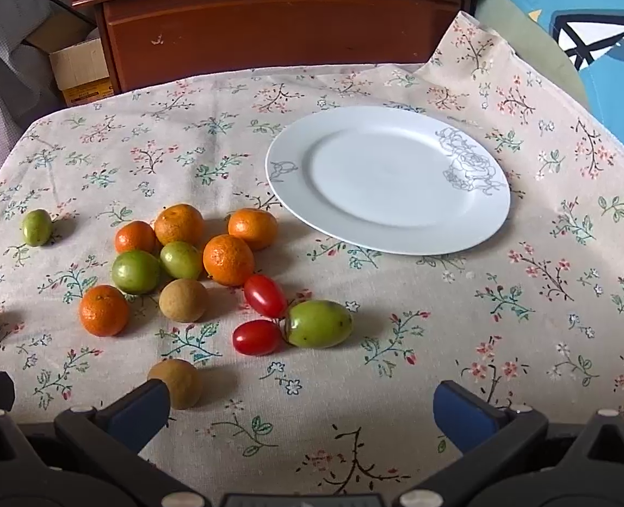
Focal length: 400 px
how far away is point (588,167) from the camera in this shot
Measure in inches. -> 11.1
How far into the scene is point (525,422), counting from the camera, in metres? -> 0.076
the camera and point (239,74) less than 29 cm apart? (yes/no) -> no
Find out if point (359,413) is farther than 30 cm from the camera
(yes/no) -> no
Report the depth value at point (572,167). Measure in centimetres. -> 30.4
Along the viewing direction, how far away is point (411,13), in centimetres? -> 42.6
